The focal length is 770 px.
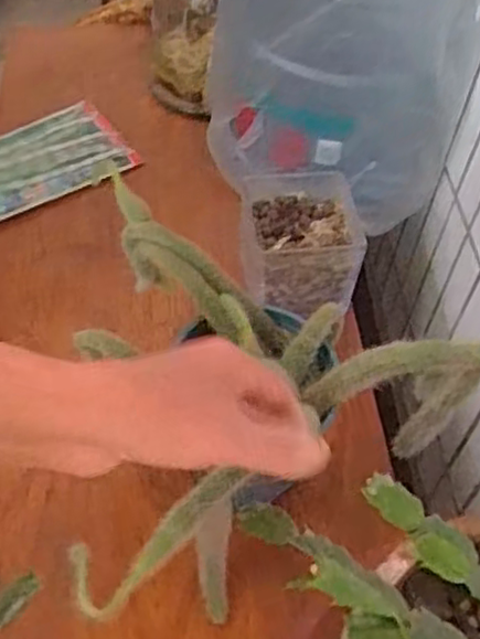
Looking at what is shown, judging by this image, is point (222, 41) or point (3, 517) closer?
point (3, 517)

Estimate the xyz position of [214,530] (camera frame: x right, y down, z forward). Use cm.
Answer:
(-2.2, 18.0, 68.3)

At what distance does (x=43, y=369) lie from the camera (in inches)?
12.52

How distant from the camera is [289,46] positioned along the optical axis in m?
0.809

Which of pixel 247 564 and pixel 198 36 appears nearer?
pixel 247 564

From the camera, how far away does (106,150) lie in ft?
3.379

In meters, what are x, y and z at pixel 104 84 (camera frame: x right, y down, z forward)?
(-0.210, -0.362, 1.159)

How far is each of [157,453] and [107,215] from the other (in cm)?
58.6

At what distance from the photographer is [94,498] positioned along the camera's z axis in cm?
73.5

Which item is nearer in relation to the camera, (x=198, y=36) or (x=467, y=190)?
(x=467, y=190)

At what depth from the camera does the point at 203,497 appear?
0.486m

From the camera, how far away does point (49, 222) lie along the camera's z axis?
960 mm

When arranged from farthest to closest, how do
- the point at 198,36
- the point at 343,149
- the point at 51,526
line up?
the point at 198,36 > the point at 343,149 > the point at 51,526

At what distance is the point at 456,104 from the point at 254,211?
25.7cm

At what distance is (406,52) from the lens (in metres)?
0.790

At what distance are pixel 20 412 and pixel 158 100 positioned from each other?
0.883m

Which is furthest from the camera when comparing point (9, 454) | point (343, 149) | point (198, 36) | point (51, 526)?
point (198, 36)

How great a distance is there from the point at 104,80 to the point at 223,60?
269mm

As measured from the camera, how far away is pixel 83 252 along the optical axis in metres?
0.908

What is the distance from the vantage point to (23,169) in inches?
39.47

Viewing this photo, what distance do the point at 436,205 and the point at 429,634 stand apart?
0.691 meters

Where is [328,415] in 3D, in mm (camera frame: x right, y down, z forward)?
(73, 78, 651)

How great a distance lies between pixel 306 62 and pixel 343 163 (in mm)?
144
